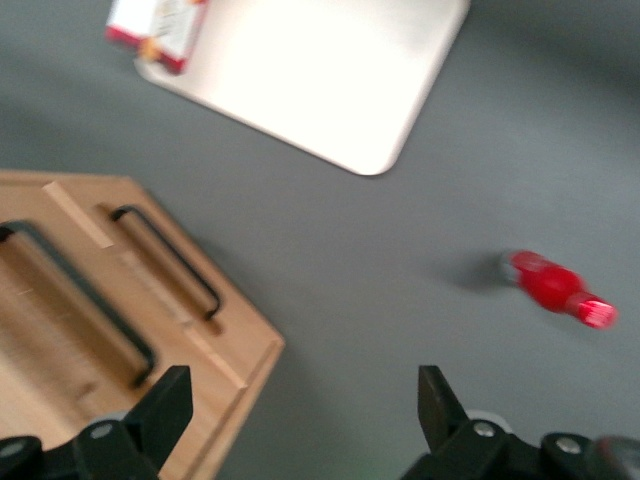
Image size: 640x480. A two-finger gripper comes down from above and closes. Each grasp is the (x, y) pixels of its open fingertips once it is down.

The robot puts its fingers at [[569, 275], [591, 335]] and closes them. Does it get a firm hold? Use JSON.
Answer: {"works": true}

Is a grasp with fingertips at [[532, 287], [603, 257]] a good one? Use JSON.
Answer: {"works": false, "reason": "misses"}

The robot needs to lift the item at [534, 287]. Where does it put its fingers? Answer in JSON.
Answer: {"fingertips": [[542, 313], [619, 289]]}

